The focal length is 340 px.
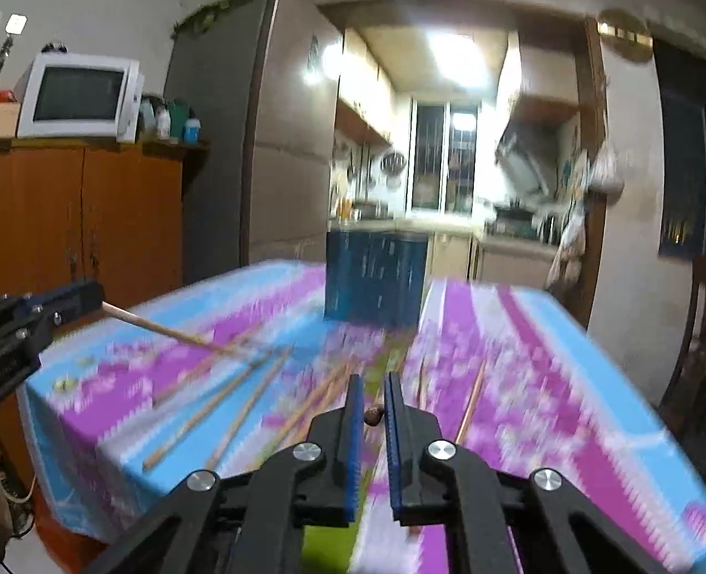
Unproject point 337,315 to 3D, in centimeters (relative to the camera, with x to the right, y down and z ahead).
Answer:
(-2.3, 4.3, 50.9)

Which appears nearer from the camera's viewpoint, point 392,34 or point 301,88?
point 301,88

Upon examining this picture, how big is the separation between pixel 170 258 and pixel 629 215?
194.1cm

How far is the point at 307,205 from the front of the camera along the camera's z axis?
1.376m

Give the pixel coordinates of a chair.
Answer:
(700,300)

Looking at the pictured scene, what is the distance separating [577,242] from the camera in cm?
136.6

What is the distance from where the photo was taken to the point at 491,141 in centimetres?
328.6

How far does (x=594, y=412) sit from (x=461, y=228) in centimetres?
317.3

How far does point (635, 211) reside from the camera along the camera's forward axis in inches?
46.51

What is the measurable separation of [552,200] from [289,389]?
7.943ft

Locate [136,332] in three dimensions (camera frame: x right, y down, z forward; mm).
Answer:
(-316, 61, 421)

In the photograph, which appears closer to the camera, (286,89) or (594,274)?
(286,89)

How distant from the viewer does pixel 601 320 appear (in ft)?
4.355

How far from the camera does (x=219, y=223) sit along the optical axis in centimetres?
112.1

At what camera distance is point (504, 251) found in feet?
5.539

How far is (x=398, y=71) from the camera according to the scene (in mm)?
2853

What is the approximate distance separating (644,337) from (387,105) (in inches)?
119.20

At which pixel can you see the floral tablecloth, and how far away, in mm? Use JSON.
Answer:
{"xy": [540, 381], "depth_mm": 337}

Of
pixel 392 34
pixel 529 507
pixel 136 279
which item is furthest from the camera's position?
pixel 392 34
